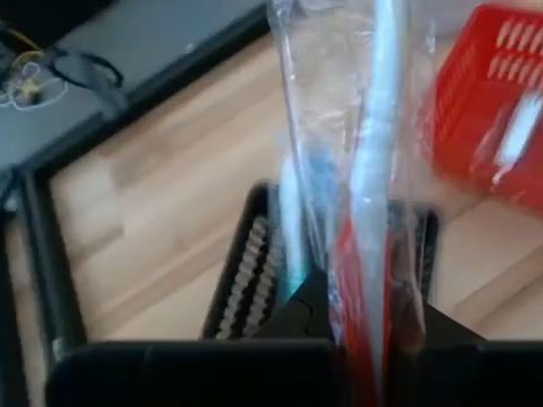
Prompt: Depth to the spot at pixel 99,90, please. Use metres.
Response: About 0.350 metres

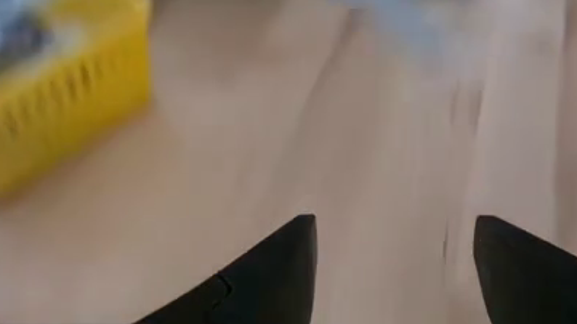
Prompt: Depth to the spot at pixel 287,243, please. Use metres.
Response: About 0.090 metres

